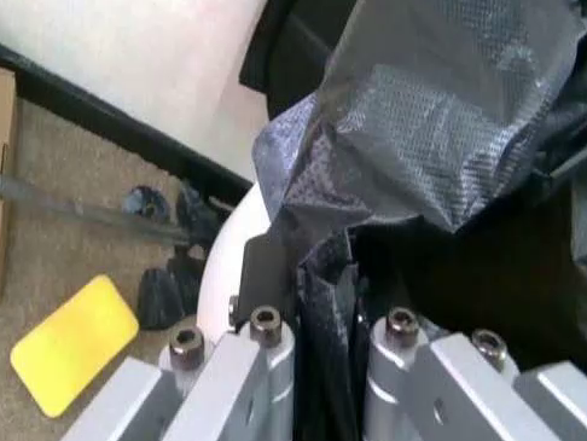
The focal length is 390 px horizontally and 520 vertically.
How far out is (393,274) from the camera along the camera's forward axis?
0.10 m

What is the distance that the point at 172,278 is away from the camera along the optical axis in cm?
50.5

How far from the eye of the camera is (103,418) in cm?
6.5

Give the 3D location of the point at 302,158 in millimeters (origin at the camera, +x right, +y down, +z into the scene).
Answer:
(3, -12, 105)

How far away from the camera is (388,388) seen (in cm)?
8.6

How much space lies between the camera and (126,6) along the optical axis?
0.39m

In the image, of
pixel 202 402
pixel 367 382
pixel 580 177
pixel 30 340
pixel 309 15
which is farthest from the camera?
pixel 30 340

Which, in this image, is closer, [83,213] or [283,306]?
[283,306]

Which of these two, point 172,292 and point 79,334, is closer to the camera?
point 79,334

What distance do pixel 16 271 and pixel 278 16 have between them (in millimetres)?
346

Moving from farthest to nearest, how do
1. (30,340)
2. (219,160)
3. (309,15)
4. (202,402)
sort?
(219,160) → (30,340) → (309,15) → (202,402)

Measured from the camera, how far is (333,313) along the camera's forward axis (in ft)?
0.31

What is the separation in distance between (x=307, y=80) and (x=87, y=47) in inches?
10.15

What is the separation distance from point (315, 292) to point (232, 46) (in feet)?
1.19

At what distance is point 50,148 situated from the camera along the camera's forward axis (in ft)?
1.55

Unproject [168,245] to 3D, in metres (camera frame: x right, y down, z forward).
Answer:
(-0.168, 0.026, 0.524)

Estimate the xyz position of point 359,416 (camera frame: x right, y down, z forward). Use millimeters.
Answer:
(17, 37, 99)

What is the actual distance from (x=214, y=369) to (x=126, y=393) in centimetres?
1.7

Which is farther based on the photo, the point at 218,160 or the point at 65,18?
the point at 218,160

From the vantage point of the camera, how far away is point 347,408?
9.8 centimetres

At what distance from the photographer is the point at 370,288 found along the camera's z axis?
10.1 centimetres

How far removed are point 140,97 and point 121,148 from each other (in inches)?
3.14

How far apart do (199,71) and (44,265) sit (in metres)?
0.24
